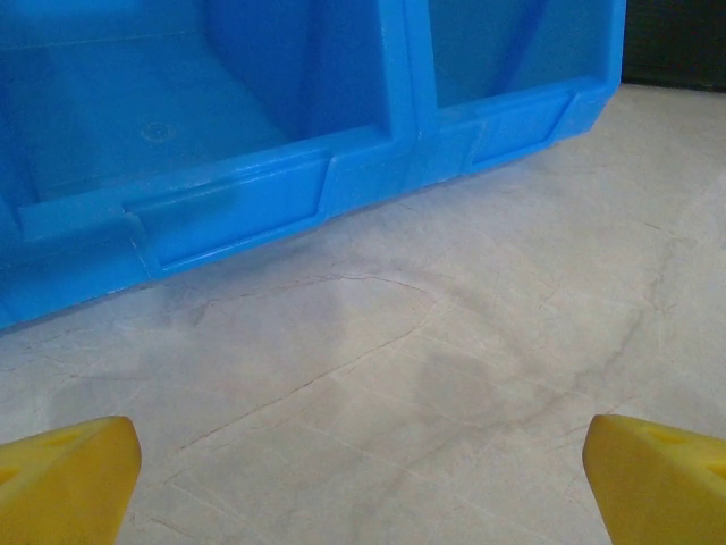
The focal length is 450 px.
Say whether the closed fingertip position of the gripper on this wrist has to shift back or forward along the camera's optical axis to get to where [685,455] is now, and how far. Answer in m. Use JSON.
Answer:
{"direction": "back", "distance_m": 0.022}

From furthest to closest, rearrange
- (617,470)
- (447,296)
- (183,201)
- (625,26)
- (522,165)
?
(625,26) → (522,165) → (447,296) → (183,201) → (617,470)

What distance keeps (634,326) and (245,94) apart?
10.00 inches

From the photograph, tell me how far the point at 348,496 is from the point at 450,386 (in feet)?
0.190

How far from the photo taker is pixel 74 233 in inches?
5.00

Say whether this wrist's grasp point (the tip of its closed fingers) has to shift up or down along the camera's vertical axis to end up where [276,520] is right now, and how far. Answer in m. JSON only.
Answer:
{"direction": "down", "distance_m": 0.041}

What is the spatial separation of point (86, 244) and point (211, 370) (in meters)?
0.061

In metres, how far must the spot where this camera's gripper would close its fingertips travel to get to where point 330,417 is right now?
0.070

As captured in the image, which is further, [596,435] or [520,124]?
[520,124]

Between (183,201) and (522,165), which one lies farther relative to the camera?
(522,165)

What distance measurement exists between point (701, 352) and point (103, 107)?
0.334 metres

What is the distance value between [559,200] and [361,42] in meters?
0.157

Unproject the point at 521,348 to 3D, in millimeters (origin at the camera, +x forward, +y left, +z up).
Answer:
(192, -71, -32)

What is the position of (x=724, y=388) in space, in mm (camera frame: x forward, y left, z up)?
(195, -163, -51)

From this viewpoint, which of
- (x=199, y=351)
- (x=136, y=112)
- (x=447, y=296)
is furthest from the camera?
(x=136, y=112)

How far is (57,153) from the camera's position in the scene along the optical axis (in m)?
0.221

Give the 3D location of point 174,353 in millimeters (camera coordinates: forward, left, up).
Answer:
(166, 68, -30)

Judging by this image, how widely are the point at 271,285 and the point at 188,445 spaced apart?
7.2 centimetres

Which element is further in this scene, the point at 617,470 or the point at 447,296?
the point at 447,296

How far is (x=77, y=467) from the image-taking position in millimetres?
75

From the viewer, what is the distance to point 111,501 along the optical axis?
0.084 metres

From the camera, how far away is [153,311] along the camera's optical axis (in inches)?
6.93

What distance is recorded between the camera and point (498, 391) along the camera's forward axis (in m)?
0.177

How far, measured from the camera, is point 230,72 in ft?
0.960

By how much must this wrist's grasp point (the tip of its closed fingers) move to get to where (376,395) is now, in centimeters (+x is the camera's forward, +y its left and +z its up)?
(7.5, -0.7, -1.1)

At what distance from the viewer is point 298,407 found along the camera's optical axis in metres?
0.161

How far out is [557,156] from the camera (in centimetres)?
29.7
